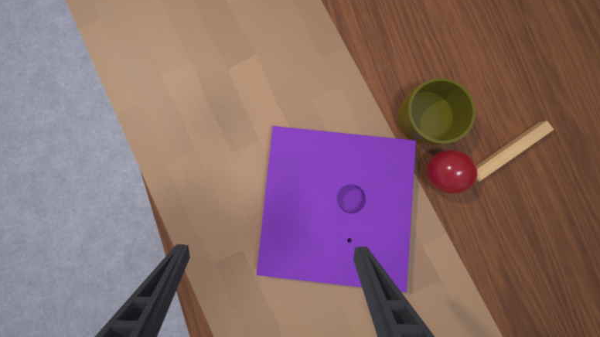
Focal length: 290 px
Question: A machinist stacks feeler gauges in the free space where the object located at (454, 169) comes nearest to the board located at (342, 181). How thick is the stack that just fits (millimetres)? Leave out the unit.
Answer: 12

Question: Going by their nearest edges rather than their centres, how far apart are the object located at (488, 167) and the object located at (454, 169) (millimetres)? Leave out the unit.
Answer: 9

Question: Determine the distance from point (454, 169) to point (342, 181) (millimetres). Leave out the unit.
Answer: 94

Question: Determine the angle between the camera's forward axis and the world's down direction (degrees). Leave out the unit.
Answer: 4

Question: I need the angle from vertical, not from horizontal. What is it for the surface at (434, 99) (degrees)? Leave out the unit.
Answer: 90

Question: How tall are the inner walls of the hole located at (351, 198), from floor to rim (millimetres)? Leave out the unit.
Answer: 11

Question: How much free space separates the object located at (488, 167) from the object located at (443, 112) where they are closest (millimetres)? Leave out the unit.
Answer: 38

